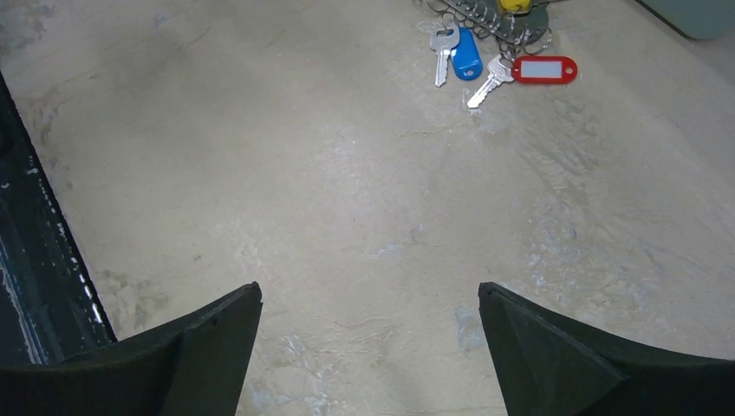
Q: Is the direct distance between the thin key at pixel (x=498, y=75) and the gripper's fingertips over 12in? Write 1 for yes and 0 for no.
A: 0
Q: Say the gripper slides left. Does it end up farther from the red tag at pixel (x=536, y=69)? Write 1 for yes and 0 for no.
A: 1
Q: Looking at the picture, is the blue tag at pixel (x=465, y=55) to the right or to the left of the fingertips?
A: right
